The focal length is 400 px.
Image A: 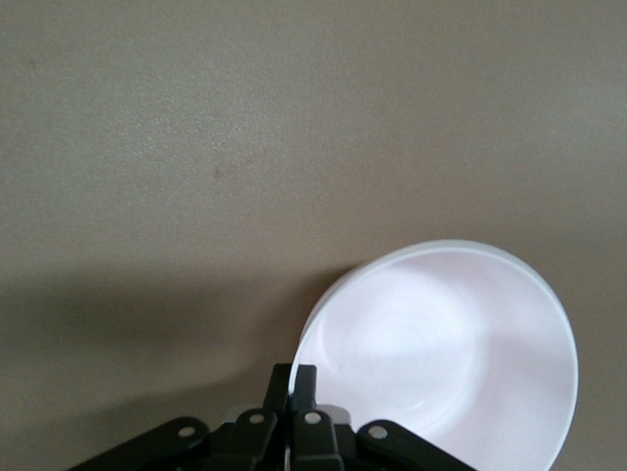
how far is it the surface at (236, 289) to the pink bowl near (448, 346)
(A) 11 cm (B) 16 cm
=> (A) 11 cm
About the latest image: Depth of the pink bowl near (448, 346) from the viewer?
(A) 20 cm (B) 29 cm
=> (A) 20 cm
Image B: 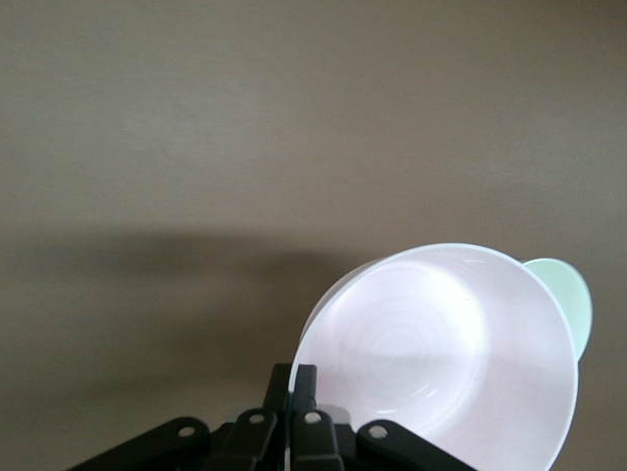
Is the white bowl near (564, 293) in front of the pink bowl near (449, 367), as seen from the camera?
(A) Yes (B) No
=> (B) No
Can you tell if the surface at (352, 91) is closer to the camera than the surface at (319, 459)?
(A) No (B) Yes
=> (A) No
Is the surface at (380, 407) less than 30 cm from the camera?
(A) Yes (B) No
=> (A) Yes
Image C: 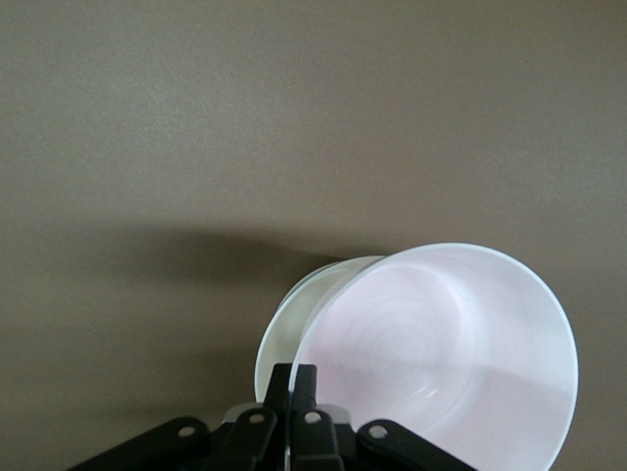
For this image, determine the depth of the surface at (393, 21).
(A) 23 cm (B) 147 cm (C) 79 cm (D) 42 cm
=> (A) 23 cm
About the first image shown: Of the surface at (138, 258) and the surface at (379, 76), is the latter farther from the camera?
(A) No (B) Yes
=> (B) Yes
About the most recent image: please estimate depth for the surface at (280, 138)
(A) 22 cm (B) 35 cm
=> (A) 22 cm
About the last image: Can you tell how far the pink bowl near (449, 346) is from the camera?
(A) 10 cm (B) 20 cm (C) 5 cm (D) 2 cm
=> (B) 20 cm
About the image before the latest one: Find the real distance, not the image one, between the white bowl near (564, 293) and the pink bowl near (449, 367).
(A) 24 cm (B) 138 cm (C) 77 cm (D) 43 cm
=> (A) 24 cm
